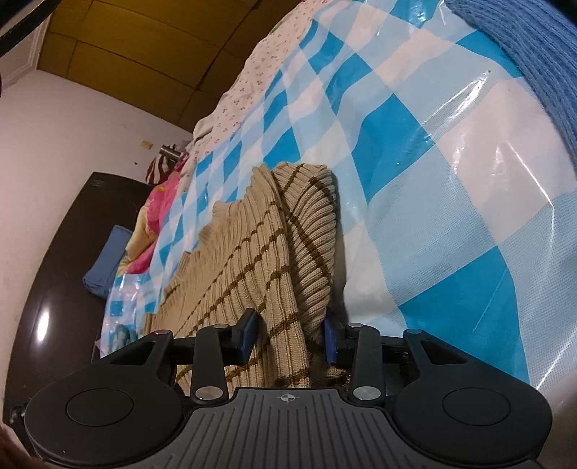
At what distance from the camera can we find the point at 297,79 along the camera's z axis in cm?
30.2

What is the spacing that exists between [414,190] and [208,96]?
2289mm

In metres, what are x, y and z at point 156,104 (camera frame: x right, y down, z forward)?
(-1.156, -1.251, 1.869)

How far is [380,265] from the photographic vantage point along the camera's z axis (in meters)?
0.120

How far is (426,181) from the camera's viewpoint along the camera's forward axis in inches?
4.08

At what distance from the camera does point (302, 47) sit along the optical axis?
326 millimetres

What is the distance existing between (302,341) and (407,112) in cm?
12.5

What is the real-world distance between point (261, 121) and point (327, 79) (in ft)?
0.482

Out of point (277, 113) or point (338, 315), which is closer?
point (338, 315)

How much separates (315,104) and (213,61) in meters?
2.007

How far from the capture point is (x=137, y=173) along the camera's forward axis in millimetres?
1612

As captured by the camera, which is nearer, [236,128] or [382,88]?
[382,88]

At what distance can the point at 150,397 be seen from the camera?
0.050 meters

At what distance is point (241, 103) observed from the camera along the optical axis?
533 mm

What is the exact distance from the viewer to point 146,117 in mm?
1894

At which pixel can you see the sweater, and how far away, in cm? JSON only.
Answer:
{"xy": [288, 288], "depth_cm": 12.8}

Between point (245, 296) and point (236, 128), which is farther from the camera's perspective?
point (236, 128)

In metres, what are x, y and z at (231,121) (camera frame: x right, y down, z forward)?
(-0.126, -0.275, 0.521)
